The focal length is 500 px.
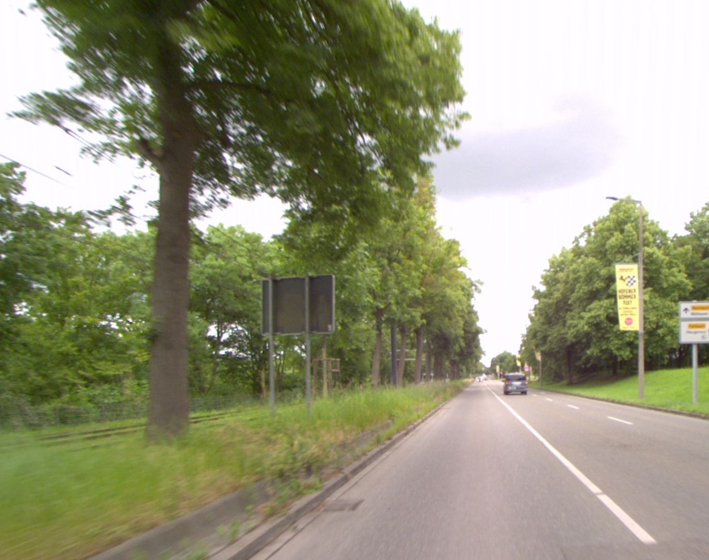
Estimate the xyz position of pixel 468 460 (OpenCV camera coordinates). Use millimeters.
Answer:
(2264, 3538, 9295)

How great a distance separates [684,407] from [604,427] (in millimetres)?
7584

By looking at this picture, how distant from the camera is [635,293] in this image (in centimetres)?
2495

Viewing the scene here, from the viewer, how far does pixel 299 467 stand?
266 inches

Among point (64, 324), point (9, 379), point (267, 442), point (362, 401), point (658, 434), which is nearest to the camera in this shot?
point (267, 442)

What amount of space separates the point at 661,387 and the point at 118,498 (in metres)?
30.3

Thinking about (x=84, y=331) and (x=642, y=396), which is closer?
(x=642, y=396)

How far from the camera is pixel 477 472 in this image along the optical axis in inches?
317

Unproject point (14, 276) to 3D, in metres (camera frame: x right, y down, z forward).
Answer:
(-11.84, 0.25, 22.25)

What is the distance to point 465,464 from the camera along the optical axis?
881 cm

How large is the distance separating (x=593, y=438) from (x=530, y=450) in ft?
7.64

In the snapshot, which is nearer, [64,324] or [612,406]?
[612,406]

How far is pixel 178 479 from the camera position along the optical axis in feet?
17.9

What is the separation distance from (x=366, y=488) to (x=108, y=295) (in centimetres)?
3067

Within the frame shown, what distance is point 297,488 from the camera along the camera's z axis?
6583mm

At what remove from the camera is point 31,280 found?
2209cm

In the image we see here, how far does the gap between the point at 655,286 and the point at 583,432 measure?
35782 mm

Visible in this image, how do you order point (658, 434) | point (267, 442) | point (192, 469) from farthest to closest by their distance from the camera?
point (658, 434), point (267, 442), point (192, 469)

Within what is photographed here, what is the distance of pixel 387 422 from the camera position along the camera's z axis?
1328cm

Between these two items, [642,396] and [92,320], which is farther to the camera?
[92,320]

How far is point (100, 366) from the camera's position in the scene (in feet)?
107

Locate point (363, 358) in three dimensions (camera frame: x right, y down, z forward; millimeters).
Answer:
(1892, 11607, 75595)

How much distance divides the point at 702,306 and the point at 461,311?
22749 millimetres
